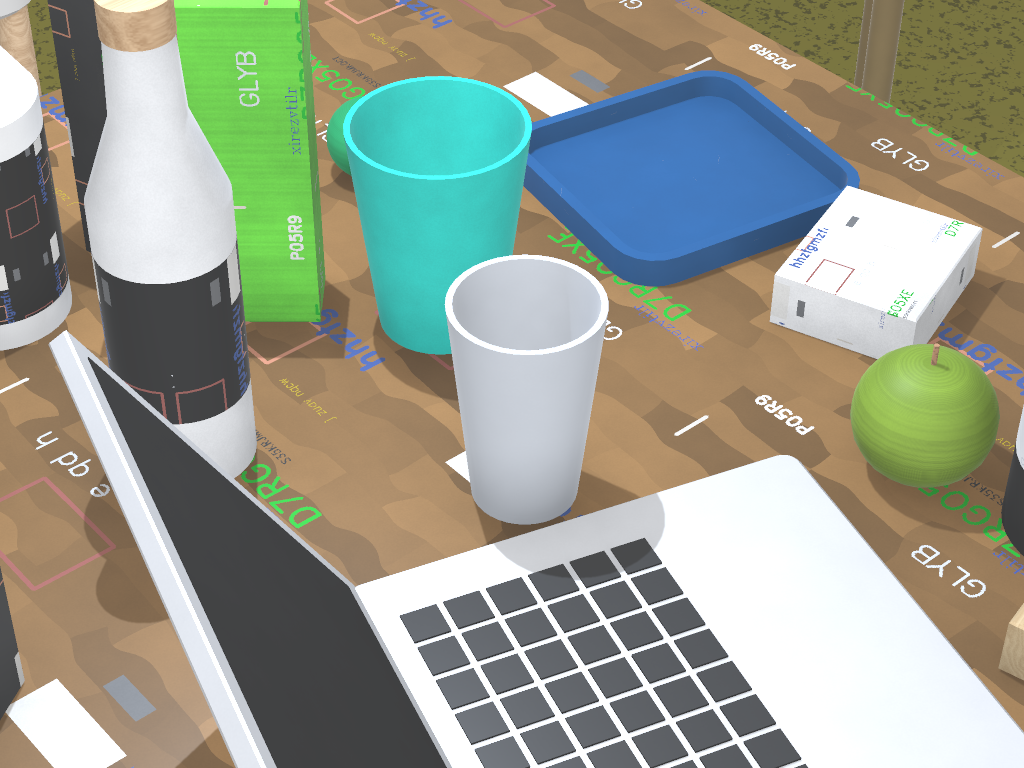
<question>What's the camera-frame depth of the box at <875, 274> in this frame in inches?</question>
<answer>38.9 inches.</answer>
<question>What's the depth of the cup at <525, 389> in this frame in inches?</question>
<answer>33.0 inches.</answer>
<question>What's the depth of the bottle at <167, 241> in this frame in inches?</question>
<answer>32.5 inches.</answer>
